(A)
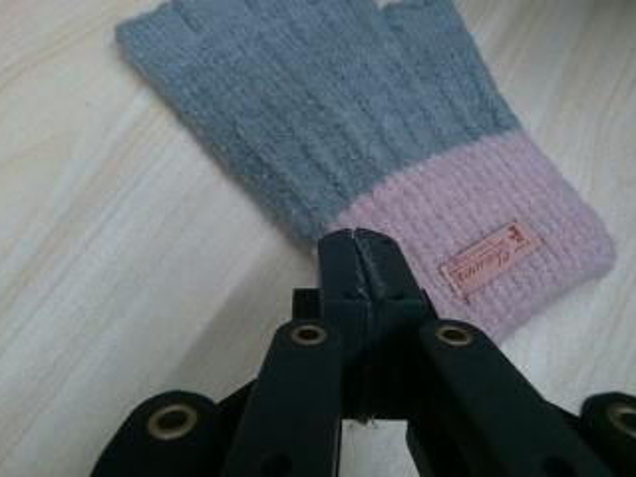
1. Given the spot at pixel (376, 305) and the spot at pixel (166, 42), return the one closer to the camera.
the spot at pixel (376, 305)
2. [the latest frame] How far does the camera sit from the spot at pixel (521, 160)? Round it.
15 cm
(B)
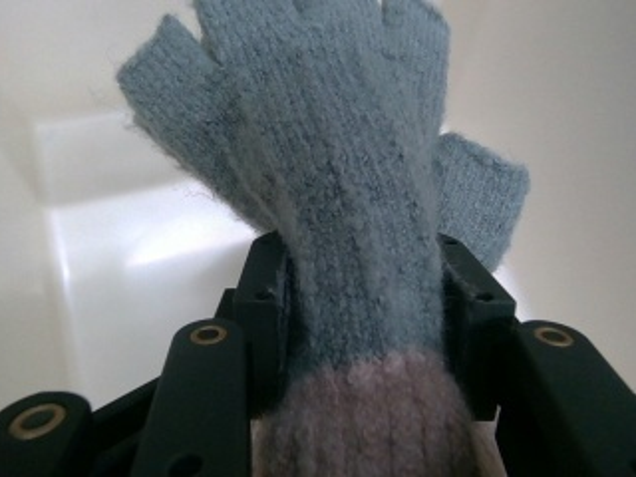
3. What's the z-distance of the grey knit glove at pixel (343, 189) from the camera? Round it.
9 cm
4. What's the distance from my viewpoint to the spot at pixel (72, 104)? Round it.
21 cm
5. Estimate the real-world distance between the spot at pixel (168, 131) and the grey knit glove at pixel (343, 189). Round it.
5 cm
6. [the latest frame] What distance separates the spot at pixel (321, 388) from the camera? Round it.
7 cm
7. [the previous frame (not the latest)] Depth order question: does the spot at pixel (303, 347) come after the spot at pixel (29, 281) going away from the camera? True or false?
false
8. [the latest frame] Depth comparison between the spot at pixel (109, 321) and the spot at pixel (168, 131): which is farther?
the spot at pixel (109, 321)
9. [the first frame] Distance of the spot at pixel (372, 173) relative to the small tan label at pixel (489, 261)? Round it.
4 cm
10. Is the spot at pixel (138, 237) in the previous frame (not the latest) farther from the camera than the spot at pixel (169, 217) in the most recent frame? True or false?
false
